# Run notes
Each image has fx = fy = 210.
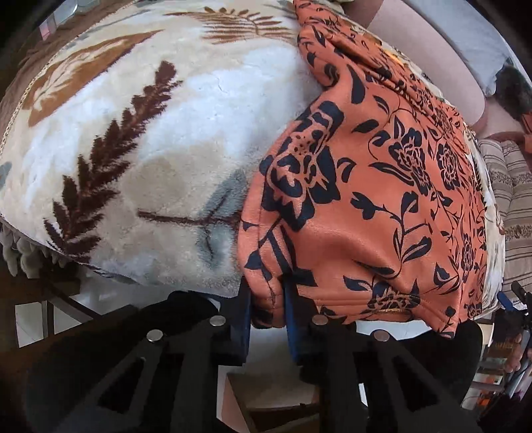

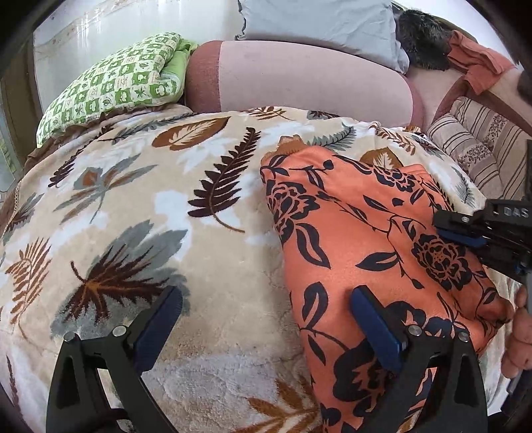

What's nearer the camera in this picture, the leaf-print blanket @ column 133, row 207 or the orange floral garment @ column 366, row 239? The orange floral garment
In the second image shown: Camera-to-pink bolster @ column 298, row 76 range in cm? 41.5 cm
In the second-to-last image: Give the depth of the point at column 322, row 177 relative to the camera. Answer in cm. 10.3 cm
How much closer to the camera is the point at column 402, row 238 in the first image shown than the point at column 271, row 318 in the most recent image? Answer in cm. 3.6 cm
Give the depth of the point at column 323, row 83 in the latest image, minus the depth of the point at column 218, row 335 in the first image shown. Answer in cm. 35.7 cm
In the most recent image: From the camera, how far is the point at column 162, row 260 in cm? 16.7 cm
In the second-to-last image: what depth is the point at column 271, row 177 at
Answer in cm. 9.9 cm
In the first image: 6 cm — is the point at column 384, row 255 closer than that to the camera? Nope
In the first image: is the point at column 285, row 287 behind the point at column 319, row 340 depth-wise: Yep
